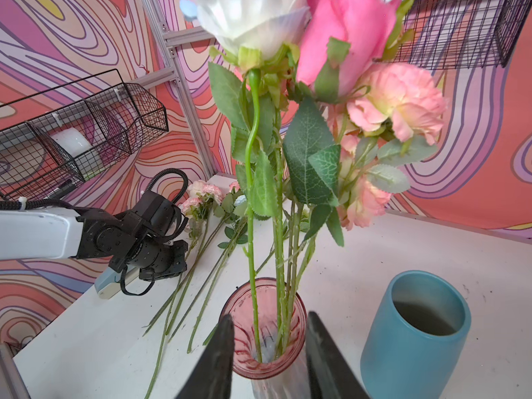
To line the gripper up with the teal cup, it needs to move sixteen centimetres to the right.
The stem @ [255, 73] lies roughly thirteen centimetres from the fingertips.
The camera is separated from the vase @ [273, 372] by twenty-two centimetres.
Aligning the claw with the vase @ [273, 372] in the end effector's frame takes zero centimetres to the right and sixteen centimetres down.
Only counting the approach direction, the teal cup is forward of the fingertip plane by eight centimetres.
